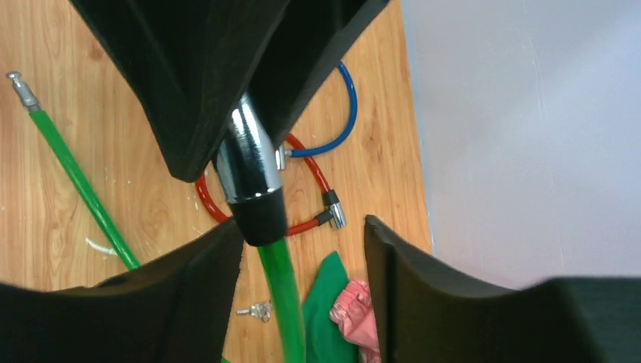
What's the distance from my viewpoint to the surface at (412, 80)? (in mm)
The estimated depth of the surface at (412, 80) from the camera is 730 mm.

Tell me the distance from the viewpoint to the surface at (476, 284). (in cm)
The surface at (476, 284) lies at roughly 7.2 cm from the camera.

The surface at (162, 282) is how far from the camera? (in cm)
From the viewpoint of this photo, the surface at (162, 282) is 7.3 cm away.

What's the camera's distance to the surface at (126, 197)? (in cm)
Measured from the camera, the surface at (126, 197) is 35.3 cm away.

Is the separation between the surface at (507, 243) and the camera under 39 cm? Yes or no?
No.

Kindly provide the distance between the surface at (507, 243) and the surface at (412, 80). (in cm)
The distance of the surface at (507, 243) from the surface at (412, 80) is about 39.0 cm.

